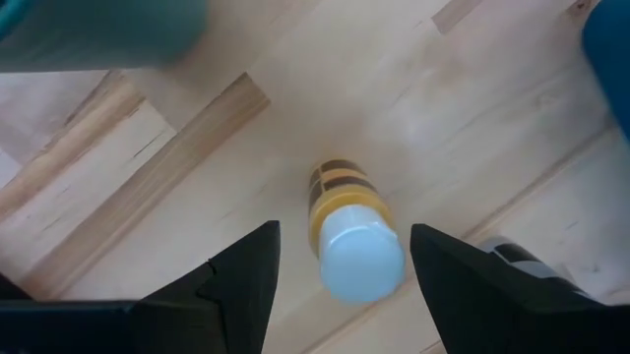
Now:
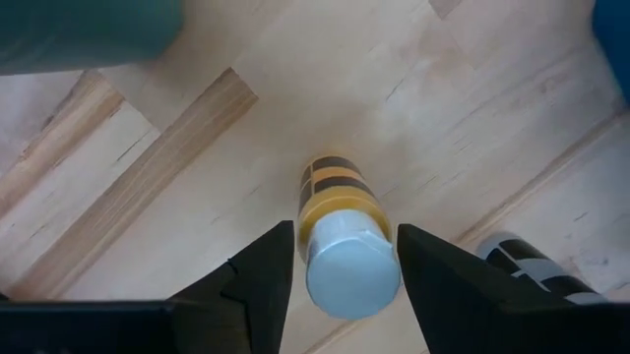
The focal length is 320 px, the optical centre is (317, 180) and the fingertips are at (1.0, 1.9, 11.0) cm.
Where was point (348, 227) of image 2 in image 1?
[358, 219]
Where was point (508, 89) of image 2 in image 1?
[504, 101]
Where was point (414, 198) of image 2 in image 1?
[415, 201]
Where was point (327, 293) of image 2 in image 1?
[337, 277]
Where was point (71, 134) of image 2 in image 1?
[91, 130]
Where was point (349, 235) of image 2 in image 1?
[359, 225]
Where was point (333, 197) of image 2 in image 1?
[342, 193]
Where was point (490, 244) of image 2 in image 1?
[487, 247]
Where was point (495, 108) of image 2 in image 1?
[492, 118]
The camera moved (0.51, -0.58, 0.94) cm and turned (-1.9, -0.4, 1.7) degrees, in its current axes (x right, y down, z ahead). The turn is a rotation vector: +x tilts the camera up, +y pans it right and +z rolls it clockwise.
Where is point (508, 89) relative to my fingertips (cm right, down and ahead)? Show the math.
Match in image 1: (504, 101)
Lens distortion: small
Without the rotation = (504, 101) rotated by (1.9, 0.4, -1.7) degrees = (506, 84)
Disparity in y = 84 - 89 = -5 px, too small to triangulate
Depth by eye ≈ 17.4 cm
Right of the camera = (x - centre x) · depth / focal length = (508 - 317) · 17.4 / 320 = 10.4 cm
Down from the camera = (y - centre y) · depth / focal length = (89 - 180) · 17.4 / 320 = -4.9 cm
From the fingertips = (right, down, depth) - fingertips = (10.4, -4.9, 17.4) - (1.0, 1.9, 11.0) = (9.4, -6.8, 6.4) cm
Is that point where the fingertips would close? no
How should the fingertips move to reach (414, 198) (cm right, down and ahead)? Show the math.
Match in image 1: (415, 201)
Lens distortion: small, but there's too little parallax to triangulate reliably
Depth by eye ≈ 19.0 cm
Right of the camera = (x - centre x) · depth / focal length = (414 - 317) · 19.0 / 320 = 5.8 cm
Down from the camera = (y - centre y) · depth / focal length = (198 - 180) · 19.0 / 320 = 1.1 cm
From the fingertips = (right, down, depth) - fingertips = (5.8, 1.1, 19.0) - (1.0, 1.9, 11.0) = (4.8, -0.8, 8.0) cm
Is that point where the fingertips would close? no
